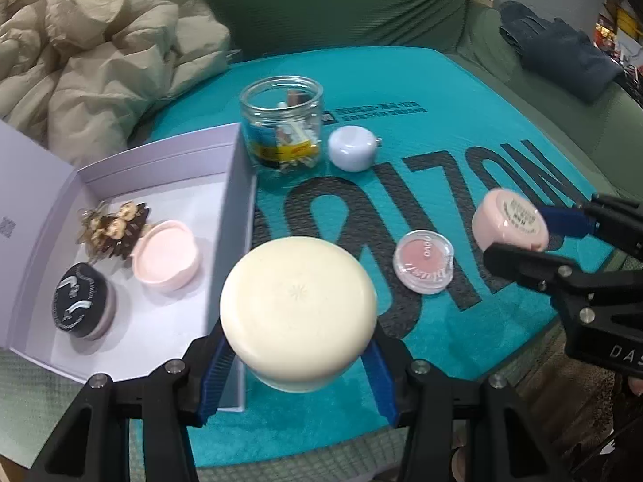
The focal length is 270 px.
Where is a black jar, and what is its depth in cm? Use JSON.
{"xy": [83, 299], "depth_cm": 16.5}
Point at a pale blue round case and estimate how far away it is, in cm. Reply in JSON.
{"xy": [353, 148], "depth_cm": 23.9}
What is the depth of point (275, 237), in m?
0.225
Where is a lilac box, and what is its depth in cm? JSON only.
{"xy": [236, 179], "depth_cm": 19.9}
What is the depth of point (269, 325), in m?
0.075
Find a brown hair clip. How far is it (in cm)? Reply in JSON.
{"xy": [114, 229], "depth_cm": 19.0}
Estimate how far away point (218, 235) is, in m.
0.155
